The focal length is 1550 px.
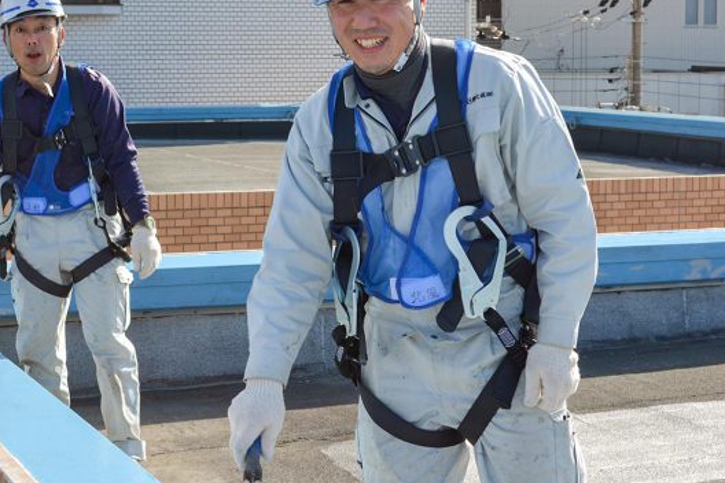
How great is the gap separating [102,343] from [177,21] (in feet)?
69.3

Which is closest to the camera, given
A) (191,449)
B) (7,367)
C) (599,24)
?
(7,367)

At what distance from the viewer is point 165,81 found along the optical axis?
2759cm

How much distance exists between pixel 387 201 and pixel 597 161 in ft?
53.0

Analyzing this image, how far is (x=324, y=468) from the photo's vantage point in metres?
6.80

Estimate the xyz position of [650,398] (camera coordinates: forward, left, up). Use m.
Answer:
(7.94, -1.47, -0.80)

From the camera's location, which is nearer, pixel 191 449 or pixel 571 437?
pixel 571 437

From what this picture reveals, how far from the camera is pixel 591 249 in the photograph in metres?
3.89

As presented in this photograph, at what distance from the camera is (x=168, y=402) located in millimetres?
8149

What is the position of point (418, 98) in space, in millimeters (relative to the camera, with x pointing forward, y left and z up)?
(4005, -144, 372)

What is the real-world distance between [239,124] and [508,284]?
21.2 metres

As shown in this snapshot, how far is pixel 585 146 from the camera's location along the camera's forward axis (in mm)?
21298

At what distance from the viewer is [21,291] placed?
7.05 m

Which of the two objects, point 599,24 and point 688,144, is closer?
point 688,144

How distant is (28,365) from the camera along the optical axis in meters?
7.17

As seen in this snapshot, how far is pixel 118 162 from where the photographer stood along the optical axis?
6.96 meters

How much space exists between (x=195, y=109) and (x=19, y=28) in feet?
60.1

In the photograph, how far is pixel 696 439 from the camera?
7151 mm

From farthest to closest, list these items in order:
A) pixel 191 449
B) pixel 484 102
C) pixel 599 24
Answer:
pixel 599 24 → pixel 191 449 → pixel 484 102

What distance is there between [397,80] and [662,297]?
5538mm

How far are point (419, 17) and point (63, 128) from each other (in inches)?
127

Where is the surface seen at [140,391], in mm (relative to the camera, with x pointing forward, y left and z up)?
(8447, 1203, -815)

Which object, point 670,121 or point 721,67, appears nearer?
point 670,121
